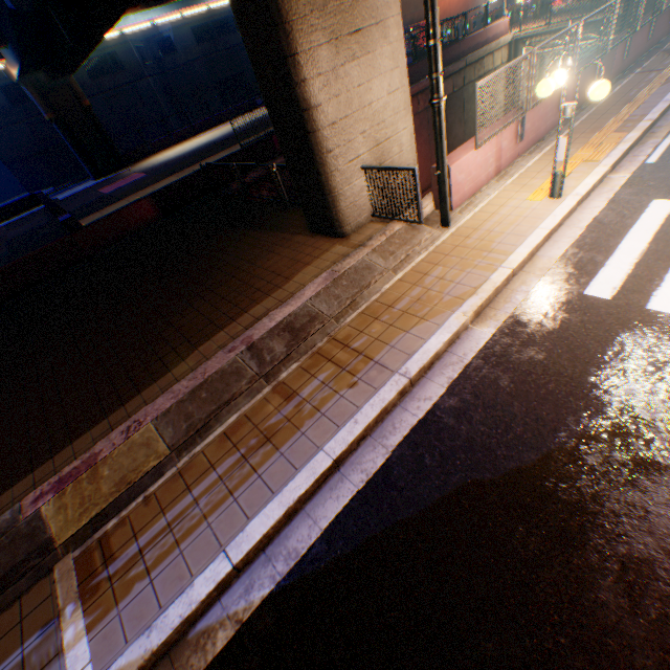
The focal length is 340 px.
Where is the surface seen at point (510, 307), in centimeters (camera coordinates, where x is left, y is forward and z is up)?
(-279, 534, 44)

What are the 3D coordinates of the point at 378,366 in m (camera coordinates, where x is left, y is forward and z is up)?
(-0.64, 4.93, -0.47)

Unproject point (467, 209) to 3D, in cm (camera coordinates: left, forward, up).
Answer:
(-298, 753, 281)

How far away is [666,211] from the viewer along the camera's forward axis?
19.6 feet

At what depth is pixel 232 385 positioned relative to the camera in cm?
532

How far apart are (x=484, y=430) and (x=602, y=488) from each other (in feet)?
3.82

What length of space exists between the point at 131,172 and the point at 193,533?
30768 millimetres

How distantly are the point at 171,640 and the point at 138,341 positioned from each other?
5.34m

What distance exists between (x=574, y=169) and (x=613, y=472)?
23.5 ft

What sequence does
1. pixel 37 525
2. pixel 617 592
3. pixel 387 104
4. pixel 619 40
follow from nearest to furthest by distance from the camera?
1. pixel 617 592
2. pixel 37 525
3. pixel 387 104
4. pixel 619 40

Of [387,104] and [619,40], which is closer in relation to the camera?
[387,104]

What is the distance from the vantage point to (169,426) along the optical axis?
500 centimetres

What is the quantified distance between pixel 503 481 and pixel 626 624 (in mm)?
1280

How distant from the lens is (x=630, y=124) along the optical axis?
846 cm

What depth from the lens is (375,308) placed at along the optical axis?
5938 mm

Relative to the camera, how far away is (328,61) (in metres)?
6.01

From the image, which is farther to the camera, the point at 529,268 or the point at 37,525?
the point at 529,268

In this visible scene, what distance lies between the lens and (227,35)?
40.6 meters

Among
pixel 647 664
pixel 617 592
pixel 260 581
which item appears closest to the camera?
pixel 647 664

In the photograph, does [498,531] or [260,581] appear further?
[260,581]

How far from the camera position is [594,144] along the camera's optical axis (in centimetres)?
816

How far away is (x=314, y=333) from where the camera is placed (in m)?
5.80

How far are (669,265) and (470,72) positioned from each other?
23.8 metres
